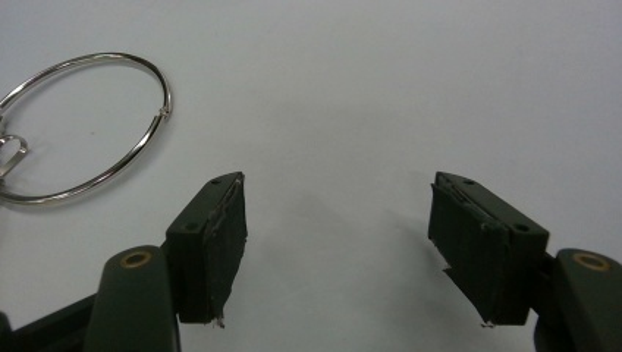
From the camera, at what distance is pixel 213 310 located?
65 mm

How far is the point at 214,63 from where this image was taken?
0.17 metres

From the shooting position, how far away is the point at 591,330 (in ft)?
0.16

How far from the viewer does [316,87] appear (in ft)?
0.51

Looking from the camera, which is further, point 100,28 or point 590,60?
point 100,28

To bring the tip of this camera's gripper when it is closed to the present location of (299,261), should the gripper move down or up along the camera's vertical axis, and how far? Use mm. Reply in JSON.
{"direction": "down", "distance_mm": 22}

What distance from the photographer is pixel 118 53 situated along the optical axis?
6.68 inches

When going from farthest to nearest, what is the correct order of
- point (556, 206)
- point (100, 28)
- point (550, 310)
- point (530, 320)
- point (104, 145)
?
point (100, 28) → point (104, 145) → point (556, 206) → point (530, 320) → point (550, 310)

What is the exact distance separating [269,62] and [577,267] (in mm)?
148

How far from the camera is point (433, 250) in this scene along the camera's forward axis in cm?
11.1

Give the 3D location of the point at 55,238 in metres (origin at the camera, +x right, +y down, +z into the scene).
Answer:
(-0.098, 0.024, 0.122)

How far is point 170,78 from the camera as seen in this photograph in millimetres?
163

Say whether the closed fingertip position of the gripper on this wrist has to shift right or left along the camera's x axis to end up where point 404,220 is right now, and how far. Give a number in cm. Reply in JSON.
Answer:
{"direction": "right", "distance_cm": 2.6}

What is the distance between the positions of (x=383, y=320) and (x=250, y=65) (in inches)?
5.23

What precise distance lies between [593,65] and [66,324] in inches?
8.55

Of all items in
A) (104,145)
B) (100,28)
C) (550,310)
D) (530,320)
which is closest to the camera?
(550,310)

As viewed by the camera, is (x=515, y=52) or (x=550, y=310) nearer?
(x=550, y=310)

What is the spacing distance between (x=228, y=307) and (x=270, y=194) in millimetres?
43

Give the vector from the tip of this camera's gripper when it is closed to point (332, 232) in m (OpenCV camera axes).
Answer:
(-0.001, 0.012, 0.005)

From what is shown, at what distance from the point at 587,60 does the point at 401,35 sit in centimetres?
8.9

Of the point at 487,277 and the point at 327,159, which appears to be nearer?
the point at 487,277

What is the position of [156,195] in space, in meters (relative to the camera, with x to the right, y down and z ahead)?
(-0.062, 0.008, 0.129)

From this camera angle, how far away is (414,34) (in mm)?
169

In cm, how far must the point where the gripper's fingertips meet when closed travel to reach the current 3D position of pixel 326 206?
1.1

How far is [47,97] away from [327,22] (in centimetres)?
15.2

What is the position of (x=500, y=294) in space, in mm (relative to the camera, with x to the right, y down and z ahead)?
(41, 25, 67)

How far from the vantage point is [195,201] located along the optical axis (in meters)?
0.07
